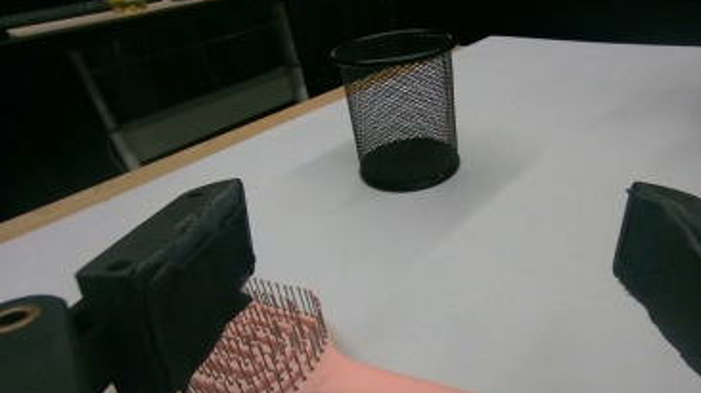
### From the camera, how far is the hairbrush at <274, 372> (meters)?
0.178 m

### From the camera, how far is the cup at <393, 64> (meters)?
0.262 m

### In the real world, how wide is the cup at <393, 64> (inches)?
2.9 in

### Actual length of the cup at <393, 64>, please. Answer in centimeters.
12.5 cm

